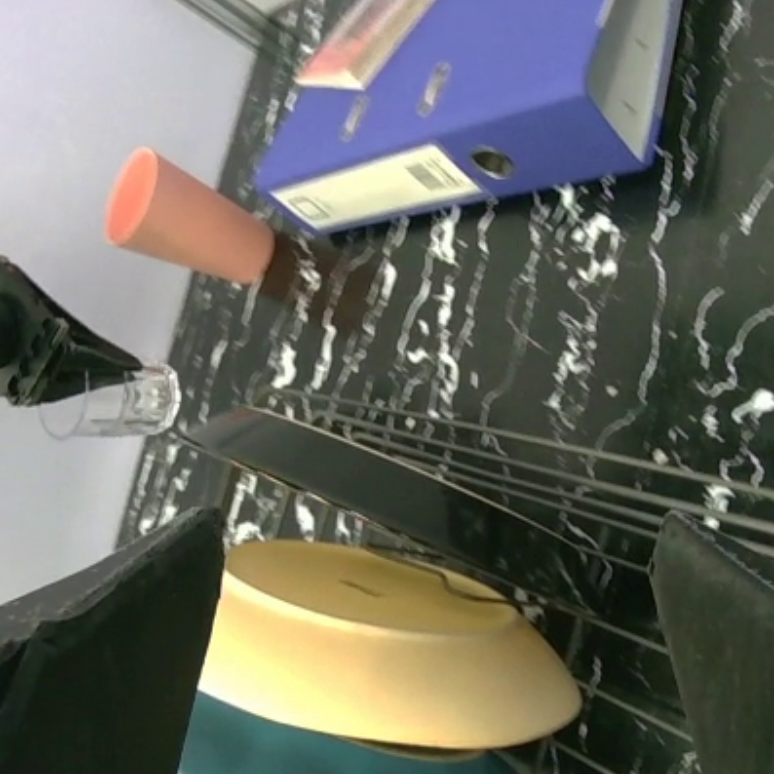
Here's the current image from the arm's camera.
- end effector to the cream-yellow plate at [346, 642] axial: 35 mm
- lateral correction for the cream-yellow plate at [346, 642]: Left
